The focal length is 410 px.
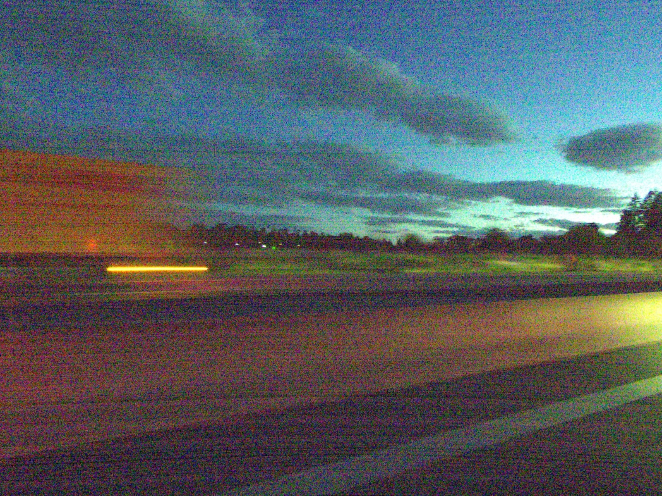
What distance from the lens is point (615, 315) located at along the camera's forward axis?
6.50m

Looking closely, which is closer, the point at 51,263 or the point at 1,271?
the point at 1,271

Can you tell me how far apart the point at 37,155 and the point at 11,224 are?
207 cm

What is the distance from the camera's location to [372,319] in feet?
14.4

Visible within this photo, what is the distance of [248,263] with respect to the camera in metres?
25.4

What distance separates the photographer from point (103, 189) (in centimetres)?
1322

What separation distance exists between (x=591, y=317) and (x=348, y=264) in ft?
72.9

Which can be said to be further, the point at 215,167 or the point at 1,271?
the point at 215,167

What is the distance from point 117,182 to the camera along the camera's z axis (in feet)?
44.0

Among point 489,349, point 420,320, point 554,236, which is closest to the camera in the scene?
point 420,320

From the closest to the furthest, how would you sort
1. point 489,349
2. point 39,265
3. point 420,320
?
point 420,320 → point 489,349 → point 39,265

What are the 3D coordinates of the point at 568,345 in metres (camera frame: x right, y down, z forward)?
(3.42, 1.35, 5.70)

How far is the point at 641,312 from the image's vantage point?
271 inches

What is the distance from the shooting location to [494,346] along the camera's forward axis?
5.12m

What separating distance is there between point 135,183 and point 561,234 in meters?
54.1

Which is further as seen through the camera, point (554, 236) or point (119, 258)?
point (554, 236)

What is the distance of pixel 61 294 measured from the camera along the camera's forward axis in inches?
500

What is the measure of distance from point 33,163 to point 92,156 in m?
1.50

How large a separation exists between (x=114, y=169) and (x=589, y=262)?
148ft

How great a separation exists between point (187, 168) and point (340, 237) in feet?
84.7

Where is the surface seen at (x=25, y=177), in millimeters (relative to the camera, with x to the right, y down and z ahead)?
(-8884, -1988, 12343)

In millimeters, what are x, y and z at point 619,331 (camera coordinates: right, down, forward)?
(4701, 1303, 6401)

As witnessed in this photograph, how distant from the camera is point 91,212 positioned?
43.0ft
